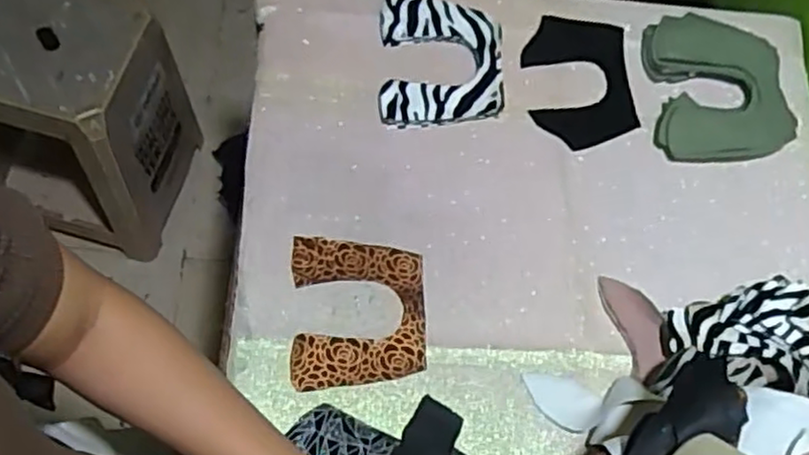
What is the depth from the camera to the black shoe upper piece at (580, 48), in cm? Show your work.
Edges: (578, 20), (578, 151)
Actual size across the view: about 14.2 cm
Apparent size = 151 - 20 = 131 px
Focal length: about 690 px
Distance from the camera = focal length * actual size / apparent size = 690 * 14.2 / 131 = 74.8 cm
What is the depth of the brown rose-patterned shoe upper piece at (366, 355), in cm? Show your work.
Edges: (353, 242), (353, 386)
Actual size across the view: about 13.4 cm
Apparent size = 386 - 242 = 144 px
Distance from the camera = focal length * actual size / apparent size = 690 * 13.4 / 144 = 64.2 cm
